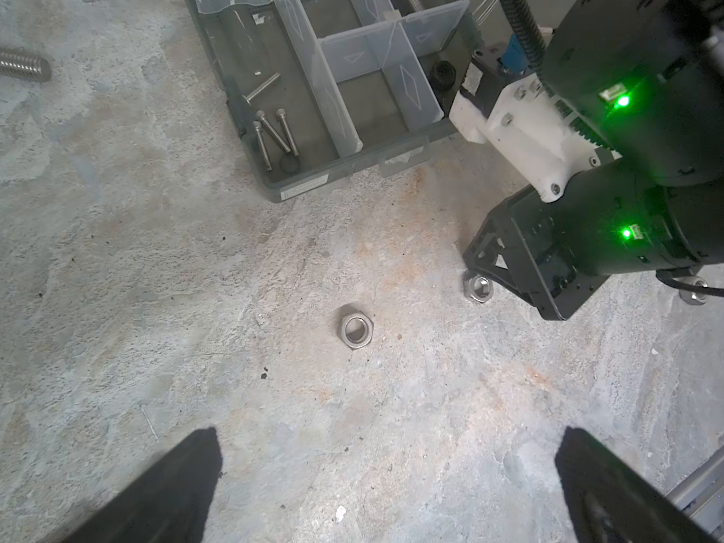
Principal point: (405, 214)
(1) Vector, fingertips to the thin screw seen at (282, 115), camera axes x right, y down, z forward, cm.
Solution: (-8.2, -13.8, 18.4)
